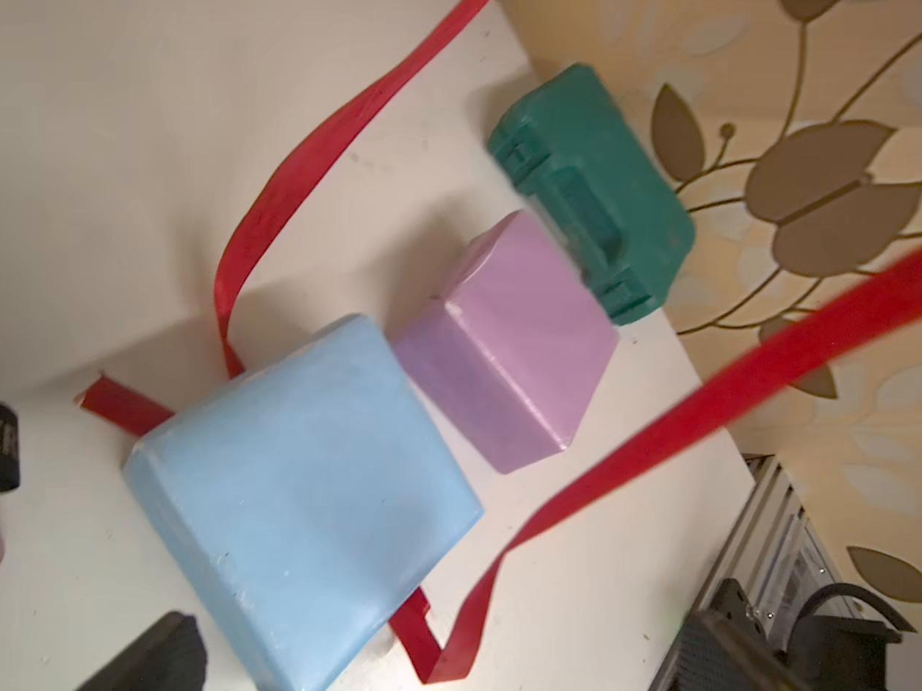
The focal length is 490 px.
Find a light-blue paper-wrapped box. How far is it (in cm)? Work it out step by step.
Pixel: (305, 492)
Opposite edges: (237, 379), (385, 623)
Size in pixels = sqrt((385 - 237)^2 + (623 - 379)^2) = 285 px
Real size ≈ 12.9 cm
Distance from the camera = focal length * real size / size in pixels = 490 * 12.9 / 285 = 22.2 cm
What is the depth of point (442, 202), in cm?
45.3
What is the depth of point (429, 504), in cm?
26.6
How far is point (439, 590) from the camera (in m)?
0.336
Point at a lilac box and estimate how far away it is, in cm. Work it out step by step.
Pixel: (505, 351)
Opposite edges: (452, 274), (582, 415)
Size in pixels = sqrt((582 - 452)^2 + (415 - 274)^2) = 192 px
Real size ≈ 13.1 cm
Distance from the camera = focal length * real size / size in pixels = 490 * 13.1 / 192 = 33.4 cm
